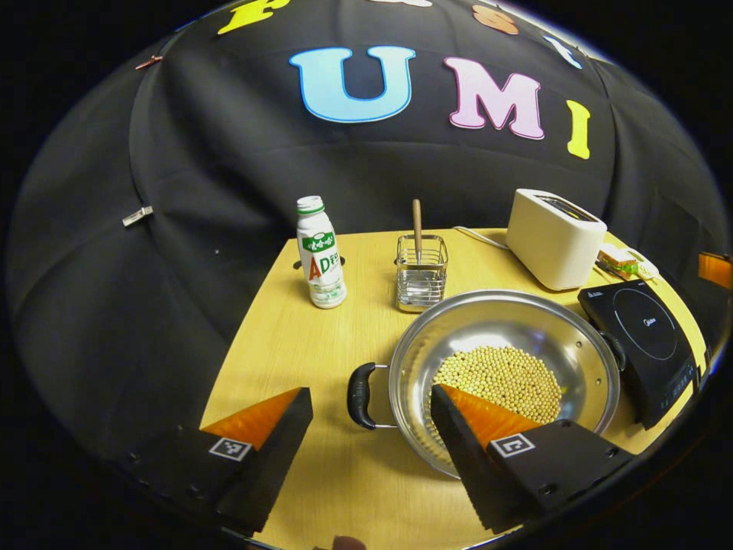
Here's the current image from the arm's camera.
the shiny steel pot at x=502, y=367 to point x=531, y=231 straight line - 34 cm
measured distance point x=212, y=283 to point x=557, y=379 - 85 cm
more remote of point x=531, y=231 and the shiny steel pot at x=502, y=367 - point x=531, y=231
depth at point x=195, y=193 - 54 cm
